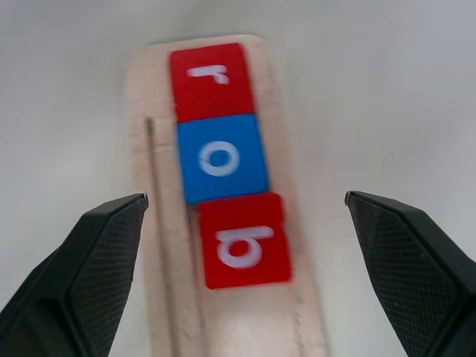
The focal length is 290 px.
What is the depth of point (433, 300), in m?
0.061
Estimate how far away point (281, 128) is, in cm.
12.5
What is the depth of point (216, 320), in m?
0.107
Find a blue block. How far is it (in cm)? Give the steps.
Pixel: (222, 158)
Opposite edges: (181, 164), (262, 151)
Span in pixels = sqrt((262 - 181)^2 + (164 - 151)^2) = 82 px
Real span: about 3.2 cm
Distance from the camera = focal length * real span / span in pixels = 290 * 3.2 / 82 = 11.3 cm
